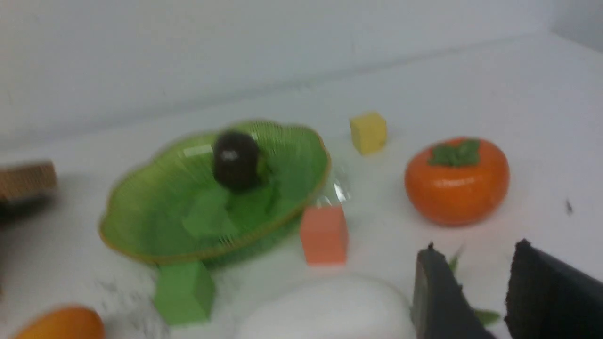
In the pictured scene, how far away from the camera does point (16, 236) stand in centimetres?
52.7

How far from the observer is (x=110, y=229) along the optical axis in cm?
42.6

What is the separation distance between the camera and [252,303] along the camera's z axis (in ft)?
1.190

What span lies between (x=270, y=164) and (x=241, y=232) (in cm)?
11.6

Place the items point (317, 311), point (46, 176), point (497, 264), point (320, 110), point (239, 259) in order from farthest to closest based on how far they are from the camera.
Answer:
point (320, 110), point (46, 176), point (239, 259), point (497, 264), point (317, 311)

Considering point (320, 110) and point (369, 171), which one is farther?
point (320, 110)

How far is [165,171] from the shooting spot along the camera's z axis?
1.707ft

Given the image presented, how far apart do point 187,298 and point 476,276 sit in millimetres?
229

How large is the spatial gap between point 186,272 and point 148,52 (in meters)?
0.493

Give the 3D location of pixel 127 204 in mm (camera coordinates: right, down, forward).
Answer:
(-200, 30, 470)

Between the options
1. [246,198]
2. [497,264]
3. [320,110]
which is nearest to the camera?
[497,264]

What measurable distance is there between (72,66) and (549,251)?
2.430 ft

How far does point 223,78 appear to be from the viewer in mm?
753

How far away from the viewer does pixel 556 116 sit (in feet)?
1.663

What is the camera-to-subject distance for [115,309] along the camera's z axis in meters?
0.392

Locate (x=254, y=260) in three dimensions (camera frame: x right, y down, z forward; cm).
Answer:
(-5.3, 7.9, 40.5)

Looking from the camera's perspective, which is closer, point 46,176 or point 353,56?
point 46,176

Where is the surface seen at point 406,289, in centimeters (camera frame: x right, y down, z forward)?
(7.6, 8.9, 34.0)

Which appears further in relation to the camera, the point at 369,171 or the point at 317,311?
the point at 369,171

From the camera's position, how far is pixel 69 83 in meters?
0.736

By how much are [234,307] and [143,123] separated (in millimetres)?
506

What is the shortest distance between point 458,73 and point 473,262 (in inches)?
16.01

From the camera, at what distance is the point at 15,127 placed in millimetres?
771
